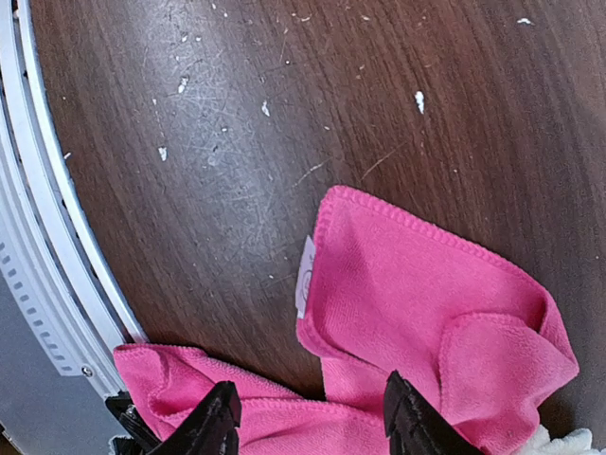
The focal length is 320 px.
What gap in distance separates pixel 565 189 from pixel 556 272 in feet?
0.14

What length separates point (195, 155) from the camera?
13.6 cm

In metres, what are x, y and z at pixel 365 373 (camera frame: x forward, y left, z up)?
(0.148, -0.029, -0.075)

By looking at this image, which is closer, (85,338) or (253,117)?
(253,117)

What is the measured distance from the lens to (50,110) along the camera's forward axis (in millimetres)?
137

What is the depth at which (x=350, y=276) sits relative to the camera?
0.453 ft

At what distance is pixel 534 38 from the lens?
103 millimetres

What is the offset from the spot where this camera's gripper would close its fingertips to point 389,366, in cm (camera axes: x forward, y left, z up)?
(4.1, -3.6, -0.9)

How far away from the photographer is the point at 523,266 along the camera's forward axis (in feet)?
0.44

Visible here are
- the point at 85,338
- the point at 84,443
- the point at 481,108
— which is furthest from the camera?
the point at 84,443

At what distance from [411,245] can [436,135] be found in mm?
48

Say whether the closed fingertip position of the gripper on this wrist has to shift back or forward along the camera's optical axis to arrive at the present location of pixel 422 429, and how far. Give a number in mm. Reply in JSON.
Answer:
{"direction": "back", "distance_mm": 29}

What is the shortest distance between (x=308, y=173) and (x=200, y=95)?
0.196 feet

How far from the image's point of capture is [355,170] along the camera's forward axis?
13.1cm

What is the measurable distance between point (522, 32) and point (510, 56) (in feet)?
0.05

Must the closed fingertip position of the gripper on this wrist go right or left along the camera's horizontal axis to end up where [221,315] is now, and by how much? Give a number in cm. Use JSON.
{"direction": "left", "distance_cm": 4.7}

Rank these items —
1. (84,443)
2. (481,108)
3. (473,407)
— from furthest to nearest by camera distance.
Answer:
(84,443)
(473,407)
(481,108)

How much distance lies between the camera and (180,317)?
16.3cm

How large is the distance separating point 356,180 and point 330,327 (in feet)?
0.20

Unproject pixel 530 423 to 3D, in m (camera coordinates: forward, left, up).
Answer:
(0.134, -0.133, -0.118)

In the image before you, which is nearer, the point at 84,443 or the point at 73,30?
the point at 73,30

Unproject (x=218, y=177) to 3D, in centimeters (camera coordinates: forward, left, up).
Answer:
(13.8, 4.0, 2.1)

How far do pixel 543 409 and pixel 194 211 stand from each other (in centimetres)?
25.9

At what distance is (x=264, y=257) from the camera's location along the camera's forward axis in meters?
0.15

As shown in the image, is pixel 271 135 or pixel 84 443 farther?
pixel 84 443

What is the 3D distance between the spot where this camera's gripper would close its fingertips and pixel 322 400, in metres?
0.09

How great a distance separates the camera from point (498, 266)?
12.9 centimetres
